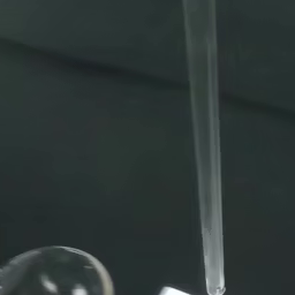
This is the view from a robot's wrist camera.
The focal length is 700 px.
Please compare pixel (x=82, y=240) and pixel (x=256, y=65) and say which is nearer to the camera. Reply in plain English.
pixel (x=82, y=240)

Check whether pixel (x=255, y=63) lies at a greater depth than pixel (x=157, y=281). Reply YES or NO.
YES

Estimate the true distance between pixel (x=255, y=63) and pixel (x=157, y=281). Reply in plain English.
They're about 24.9 centimeters apart.

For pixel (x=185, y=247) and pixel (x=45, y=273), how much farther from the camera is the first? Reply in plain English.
My estimate is 10.5 centimeters.

